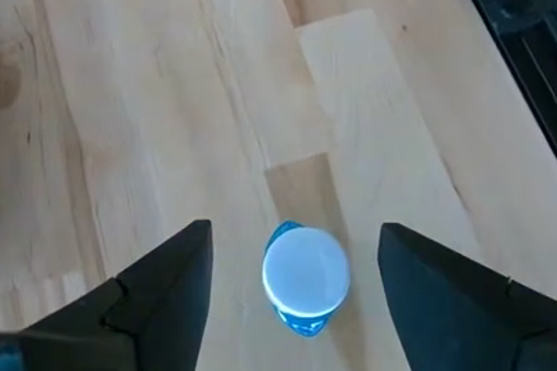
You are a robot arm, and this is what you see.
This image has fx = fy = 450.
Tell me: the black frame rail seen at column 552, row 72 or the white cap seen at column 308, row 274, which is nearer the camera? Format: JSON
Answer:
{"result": "white cap"}
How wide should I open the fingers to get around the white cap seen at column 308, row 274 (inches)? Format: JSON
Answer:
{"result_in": 0.9}
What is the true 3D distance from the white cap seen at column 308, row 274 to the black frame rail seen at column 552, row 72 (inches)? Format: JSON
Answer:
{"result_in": 7.4}
